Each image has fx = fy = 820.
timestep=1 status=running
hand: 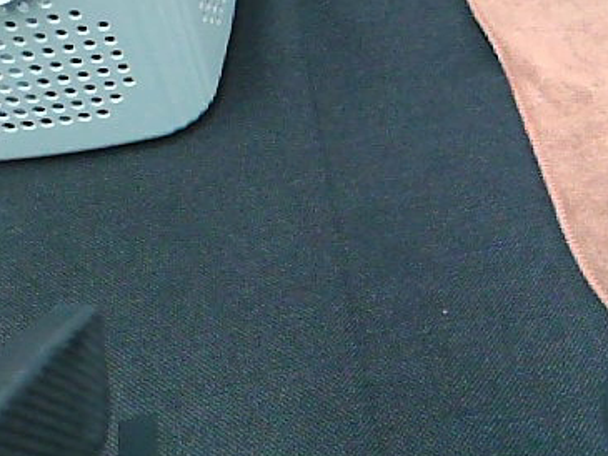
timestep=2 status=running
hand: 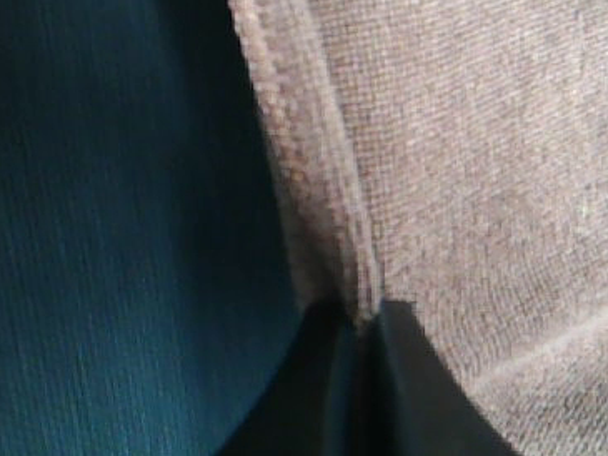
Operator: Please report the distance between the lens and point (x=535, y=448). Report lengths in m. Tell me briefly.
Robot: From where the picture was taken, point (x=535, y=448) is about 0.170 meters away.
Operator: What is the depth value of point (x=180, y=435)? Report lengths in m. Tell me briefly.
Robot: The distance between the lens and point (x=180, y=435) is 0.170 meters.
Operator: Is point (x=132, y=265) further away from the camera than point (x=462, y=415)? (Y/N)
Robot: Y
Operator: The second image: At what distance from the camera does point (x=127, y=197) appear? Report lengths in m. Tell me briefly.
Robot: The distance between the lens and point (x=127, y=197) is 0.152 meters.
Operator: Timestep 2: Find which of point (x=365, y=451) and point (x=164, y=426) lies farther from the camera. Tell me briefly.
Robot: From the camera's viewpoint, the farther of point (x=365, y=451) and point (x=164, y=426) is point (x=164, y=426).
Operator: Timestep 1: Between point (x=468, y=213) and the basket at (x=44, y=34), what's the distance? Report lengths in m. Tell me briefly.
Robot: Taking depth into account, point (x=468, y=213) and the basket at (x=44, y=34) are 0.233 meters apart.
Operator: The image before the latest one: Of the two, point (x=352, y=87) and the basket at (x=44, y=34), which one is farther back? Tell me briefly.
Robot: Of point (x=352, y=87) and the basket at (x=44, y=34), the more distant from the viewpoint is point (x=352, y=87).
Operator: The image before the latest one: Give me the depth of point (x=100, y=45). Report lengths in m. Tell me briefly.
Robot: Point (x=100, y=45) appears at a camera distance of 0.418 meters.
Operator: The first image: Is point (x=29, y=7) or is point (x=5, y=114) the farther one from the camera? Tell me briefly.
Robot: Given point (x=29, y=7) and point (x=5, y=114), the farther one from the lens is point (x=5, y=114).
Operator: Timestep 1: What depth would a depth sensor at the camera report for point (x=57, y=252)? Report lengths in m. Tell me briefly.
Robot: The range from the camera to point (x=57, y=252) is 0.456 meters.
